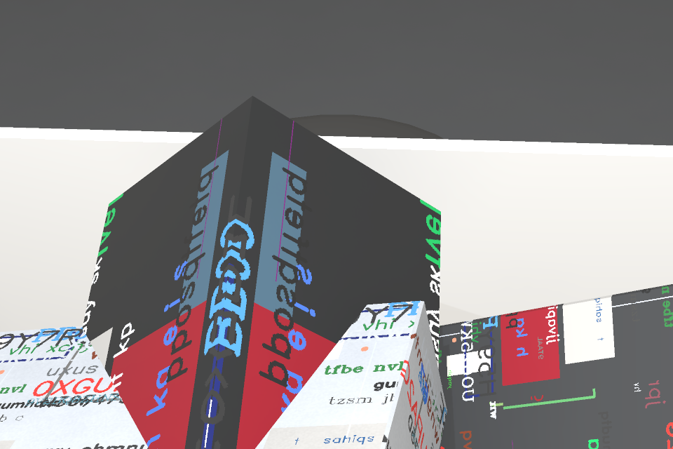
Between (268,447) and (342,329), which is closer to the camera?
(268,447)

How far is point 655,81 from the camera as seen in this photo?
0.684 m

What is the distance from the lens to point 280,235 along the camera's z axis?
0.321 metres

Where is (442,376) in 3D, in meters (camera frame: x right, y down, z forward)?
(0.030, 0.043, 0.350)

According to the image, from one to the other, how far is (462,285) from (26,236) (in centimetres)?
16.1

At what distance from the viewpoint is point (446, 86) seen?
0.695m

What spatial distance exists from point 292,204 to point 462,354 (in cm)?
6.6

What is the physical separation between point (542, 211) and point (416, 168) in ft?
0.149

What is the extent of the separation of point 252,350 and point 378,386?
0.105 feet

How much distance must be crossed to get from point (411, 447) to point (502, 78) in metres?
0.426

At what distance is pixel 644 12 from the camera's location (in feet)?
2.402

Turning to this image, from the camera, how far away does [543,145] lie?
0.394m

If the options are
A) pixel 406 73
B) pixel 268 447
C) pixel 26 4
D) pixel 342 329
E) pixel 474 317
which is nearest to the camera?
pixel 268 447

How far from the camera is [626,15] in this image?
73.2cm

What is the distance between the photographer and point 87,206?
0.436 meters

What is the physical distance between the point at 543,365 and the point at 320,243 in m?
0.068

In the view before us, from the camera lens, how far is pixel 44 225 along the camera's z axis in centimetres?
44.6

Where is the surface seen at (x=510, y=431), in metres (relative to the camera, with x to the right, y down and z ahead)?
(0.047, 0.056, 0.330)

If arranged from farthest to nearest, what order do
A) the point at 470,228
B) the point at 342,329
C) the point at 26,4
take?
1. the point at 26,4
2. the point at 470,228
3. the point at 342,329

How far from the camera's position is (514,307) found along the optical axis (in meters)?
0.443

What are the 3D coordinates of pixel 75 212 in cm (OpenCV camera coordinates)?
(-9.4, -0.4, 43.9)

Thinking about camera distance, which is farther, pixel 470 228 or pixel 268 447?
pixel 470 228

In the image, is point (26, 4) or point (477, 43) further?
point (26, 4)
